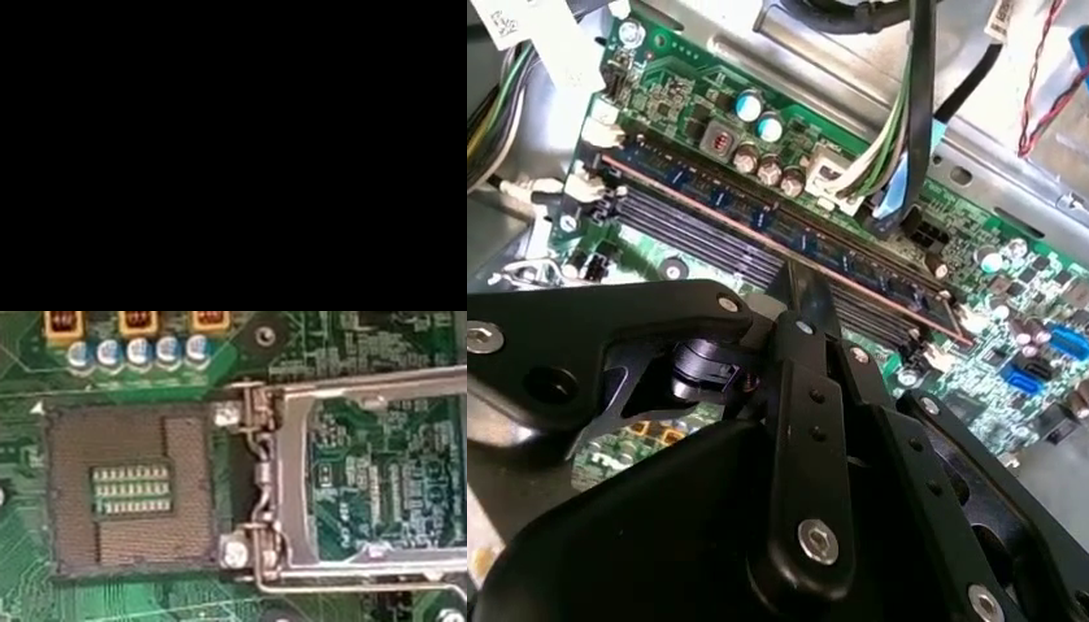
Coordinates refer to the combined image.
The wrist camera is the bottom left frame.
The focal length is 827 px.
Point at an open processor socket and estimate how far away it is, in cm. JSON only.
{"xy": [130, 495], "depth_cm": 21.1}
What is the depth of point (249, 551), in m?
0.210
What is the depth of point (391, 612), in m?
0.213
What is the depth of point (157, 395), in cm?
21.1
